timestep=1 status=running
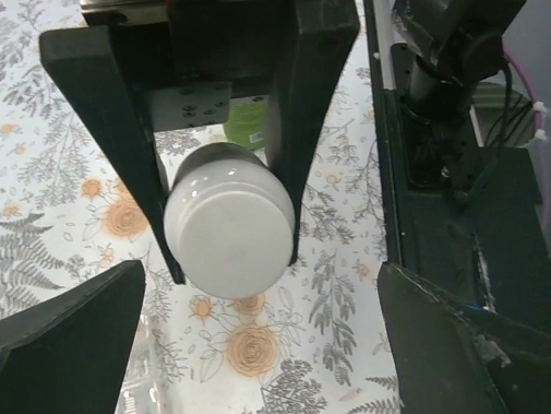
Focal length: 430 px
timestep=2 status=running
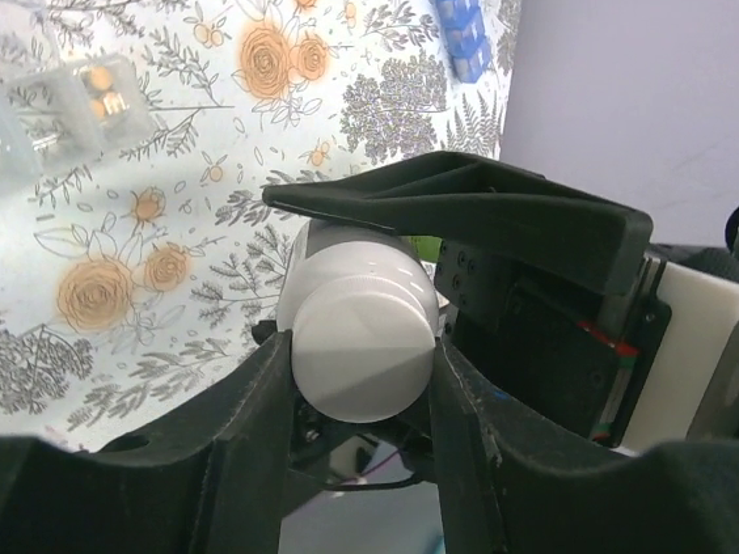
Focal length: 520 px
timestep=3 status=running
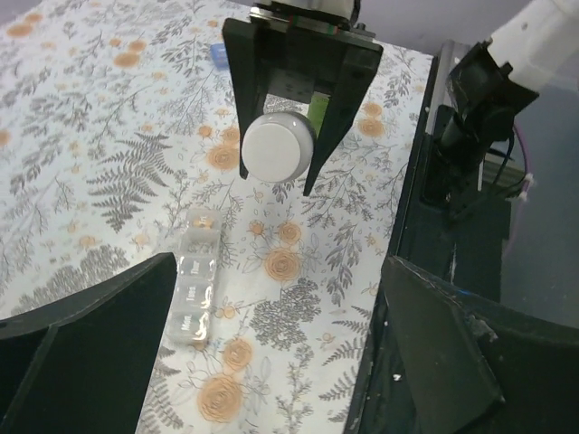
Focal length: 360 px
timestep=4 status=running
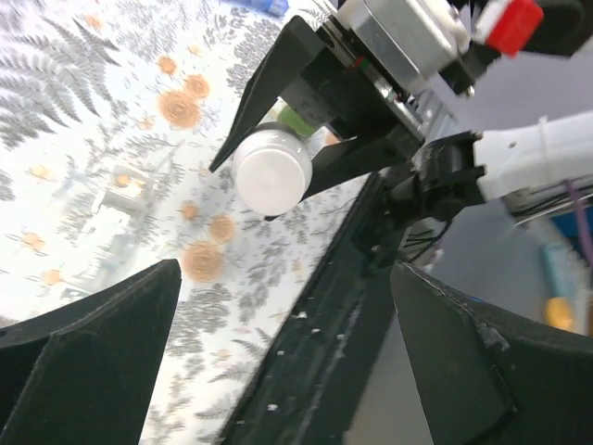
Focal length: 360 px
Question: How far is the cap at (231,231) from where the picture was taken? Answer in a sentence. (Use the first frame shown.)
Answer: That's 0.138 metres.

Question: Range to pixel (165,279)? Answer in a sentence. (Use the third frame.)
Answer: Its depth is about 0.138 metres.

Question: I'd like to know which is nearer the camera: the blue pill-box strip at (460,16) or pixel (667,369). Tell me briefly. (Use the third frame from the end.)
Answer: Pixel (667,369).

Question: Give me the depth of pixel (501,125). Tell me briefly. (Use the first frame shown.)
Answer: Roughly 0.425 metres.

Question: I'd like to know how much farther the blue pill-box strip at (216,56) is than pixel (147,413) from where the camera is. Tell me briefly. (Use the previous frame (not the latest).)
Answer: 0.255 metres, approximately.

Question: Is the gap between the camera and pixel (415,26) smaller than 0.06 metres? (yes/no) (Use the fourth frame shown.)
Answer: no

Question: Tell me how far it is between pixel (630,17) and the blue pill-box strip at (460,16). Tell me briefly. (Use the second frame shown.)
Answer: Looks like 0.226 metres.

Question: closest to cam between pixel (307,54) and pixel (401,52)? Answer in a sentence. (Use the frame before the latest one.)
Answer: It's pixel (307,54).

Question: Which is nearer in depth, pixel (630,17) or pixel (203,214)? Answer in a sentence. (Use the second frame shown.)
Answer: Pixel (203,214) is closer.

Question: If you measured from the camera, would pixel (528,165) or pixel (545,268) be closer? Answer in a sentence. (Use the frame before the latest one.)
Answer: It's pixel (545,268).

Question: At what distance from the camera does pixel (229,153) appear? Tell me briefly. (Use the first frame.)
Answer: Maybe 0.177 metres.

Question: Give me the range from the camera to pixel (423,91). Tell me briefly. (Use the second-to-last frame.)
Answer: About 0.575 metres.

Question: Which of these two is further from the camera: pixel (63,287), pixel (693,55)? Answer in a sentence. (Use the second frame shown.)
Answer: It's pixel (693,55).

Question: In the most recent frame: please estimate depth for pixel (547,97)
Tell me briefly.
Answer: Maybe 0.598 metres.

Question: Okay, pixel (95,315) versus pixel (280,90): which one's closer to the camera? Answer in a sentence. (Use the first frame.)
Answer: That's pixel (95,315).

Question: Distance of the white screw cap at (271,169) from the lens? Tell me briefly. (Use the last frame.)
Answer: 0.199 metres or so.

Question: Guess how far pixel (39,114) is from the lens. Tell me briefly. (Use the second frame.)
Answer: Looks like 0.229 metres.

